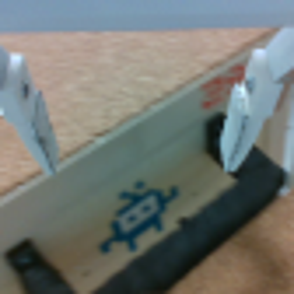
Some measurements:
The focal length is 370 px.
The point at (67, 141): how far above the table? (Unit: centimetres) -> About 0.0 centimeters.
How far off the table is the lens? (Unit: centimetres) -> About 16.8 centimeters.
